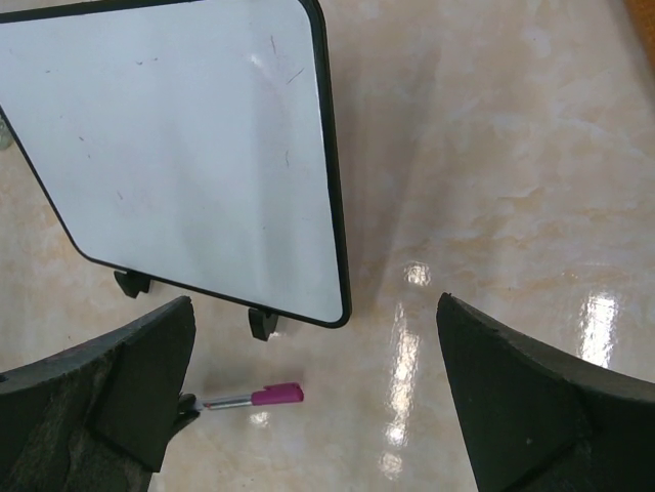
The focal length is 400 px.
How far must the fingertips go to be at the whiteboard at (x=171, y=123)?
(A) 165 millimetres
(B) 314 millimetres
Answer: A
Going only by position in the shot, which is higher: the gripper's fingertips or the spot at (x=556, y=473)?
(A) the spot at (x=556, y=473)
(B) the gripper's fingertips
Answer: B
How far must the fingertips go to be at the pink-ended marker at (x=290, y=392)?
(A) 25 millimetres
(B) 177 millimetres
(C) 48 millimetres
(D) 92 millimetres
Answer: B
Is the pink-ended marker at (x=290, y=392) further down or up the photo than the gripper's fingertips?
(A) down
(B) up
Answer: A
